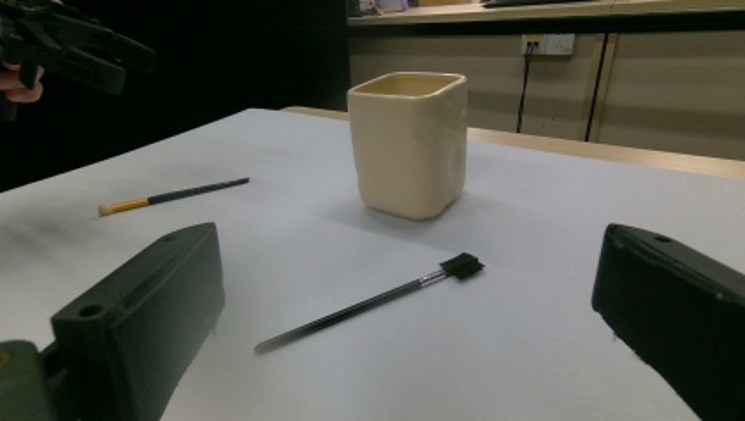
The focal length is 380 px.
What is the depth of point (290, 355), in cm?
22.4
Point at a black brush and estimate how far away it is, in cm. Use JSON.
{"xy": [369, 304], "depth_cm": 25.3}
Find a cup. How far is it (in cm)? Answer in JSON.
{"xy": [408, 144], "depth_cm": 29.4}
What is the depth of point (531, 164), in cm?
41.6
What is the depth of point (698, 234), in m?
0.284
